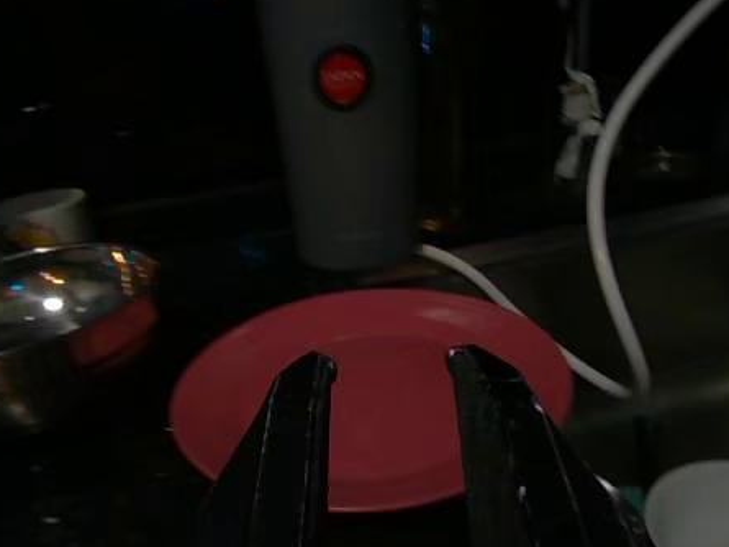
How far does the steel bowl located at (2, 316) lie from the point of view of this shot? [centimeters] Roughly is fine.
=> About 43 cm from the camera.
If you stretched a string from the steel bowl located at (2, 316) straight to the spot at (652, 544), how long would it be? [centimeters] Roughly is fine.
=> 50 cm
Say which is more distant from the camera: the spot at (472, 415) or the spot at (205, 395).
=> Looks like the spot at (205, 395).
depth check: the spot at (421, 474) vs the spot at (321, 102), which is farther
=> The spot at (321, 102) is further.
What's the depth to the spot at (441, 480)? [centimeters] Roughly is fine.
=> The depth is 30 cm.
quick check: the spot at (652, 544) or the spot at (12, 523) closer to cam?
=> The spot at (12, 523) is nearer.
